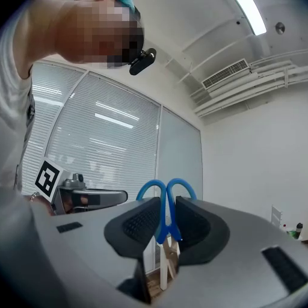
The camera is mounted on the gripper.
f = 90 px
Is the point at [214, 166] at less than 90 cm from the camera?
no
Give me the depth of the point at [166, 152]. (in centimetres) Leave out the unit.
121
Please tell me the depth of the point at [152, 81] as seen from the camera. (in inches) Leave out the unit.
51
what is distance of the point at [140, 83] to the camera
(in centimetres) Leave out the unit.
116
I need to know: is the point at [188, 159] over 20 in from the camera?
yes
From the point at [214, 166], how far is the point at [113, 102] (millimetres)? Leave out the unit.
2058
